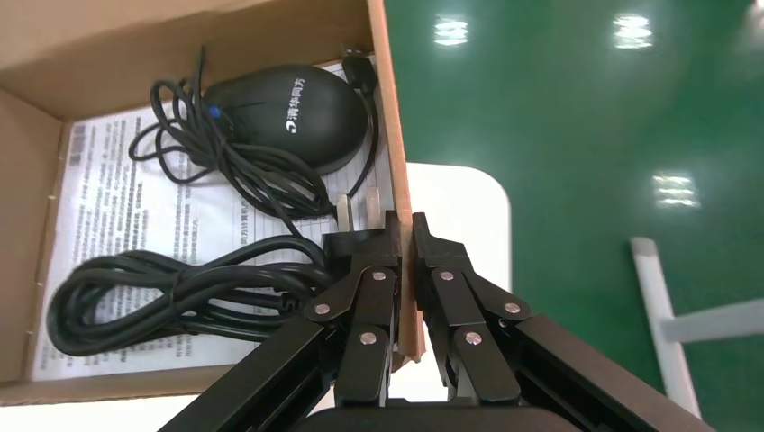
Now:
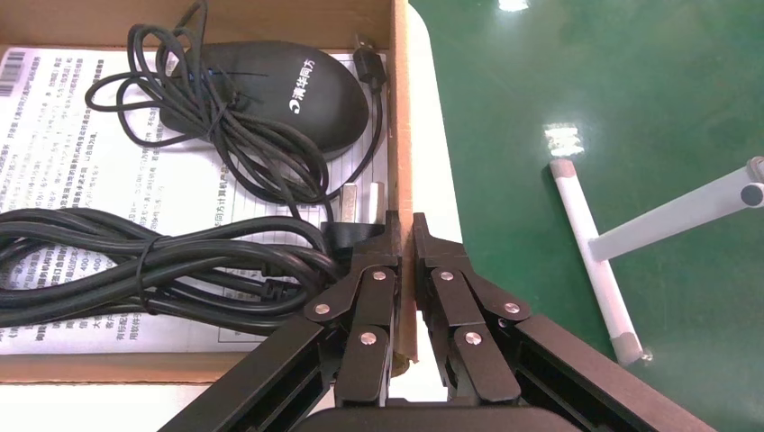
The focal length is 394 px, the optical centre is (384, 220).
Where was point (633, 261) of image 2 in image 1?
[709, 350]
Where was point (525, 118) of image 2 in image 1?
[613, 195]
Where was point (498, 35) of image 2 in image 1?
[597, 114]
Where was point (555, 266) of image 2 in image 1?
[624, 340]
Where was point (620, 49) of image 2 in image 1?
[726, 134]
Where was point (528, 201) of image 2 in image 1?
[605, 274]
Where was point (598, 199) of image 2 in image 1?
[679, 281]
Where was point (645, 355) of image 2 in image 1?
out of view
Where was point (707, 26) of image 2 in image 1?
out of view
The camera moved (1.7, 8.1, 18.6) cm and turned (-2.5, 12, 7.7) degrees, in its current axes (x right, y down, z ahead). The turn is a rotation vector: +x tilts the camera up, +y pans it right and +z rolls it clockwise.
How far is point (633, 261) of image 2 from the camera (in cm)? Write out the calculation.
Match in image 1: (709, 350)
Lens distortion: small
Corrected for the turn = (709, 350) rotated by (2.5, -12, -7.7) degrees = (598, 282)
Parallax in x = 598 - 633 = -35 px
Pixels from centre = 598 - 384 = 214 px
Depth = (focal length * move right - pixels from centre * move ahead) / parallax = (394 * 1.7 - 214 * 18.6) / (-35) = (669.8 - 3980.4) / (-35) = -3310.6 / (-35) = 94.6 cm
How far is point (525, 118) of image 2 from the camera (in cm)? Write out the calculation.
Match in image 1: (613, 195)
Lens distortion: small
Corrected for the turn = (613, 195) rotated by (2.5, -12, -7.7) degrees = (508, 158)
Parallax in y = 158 - 118 = 40 px
Pixels from centre = 158 - 220 = -62 px
Depth = (focal length * move down - pixels from centre * move ahead) / parallax = (394 * 8.1 - (-62) * 18.6) / 40 = (3191.4 - (-1153.2)) / 40 = 4344.6 / 40 = 108.6 cm
